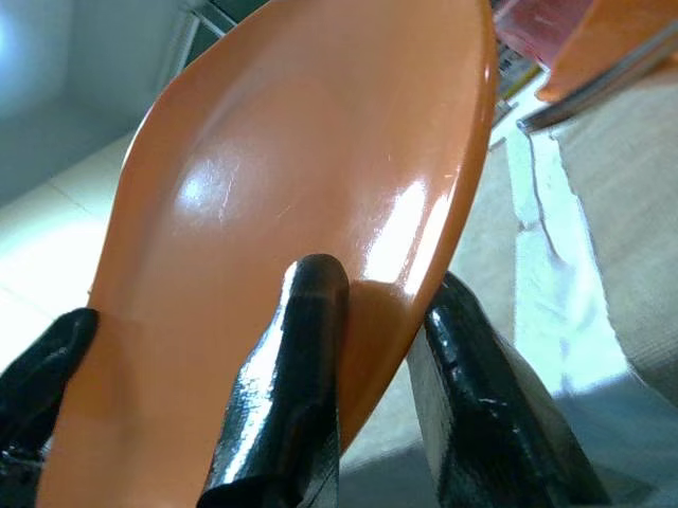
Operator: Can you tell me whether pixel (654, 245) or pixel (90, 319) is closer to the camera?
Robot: pixel (654, 245)
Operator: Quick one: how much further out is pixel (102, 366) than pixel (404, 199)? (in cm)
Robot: 11.4 cm
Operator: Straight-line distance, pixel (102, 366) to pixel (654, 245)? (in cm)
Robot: 26.2 cm
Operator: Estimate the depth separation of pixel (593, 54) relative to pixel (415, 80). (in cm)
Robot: 11.6 cm
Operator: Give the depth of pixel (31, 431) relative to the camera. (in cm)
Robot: 20.4 cm
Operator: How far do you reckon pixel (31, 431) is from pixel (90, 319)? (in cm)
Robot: 5.9 cm
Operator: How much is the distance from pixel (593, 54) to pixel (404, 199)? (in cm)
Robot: 20.1 cm
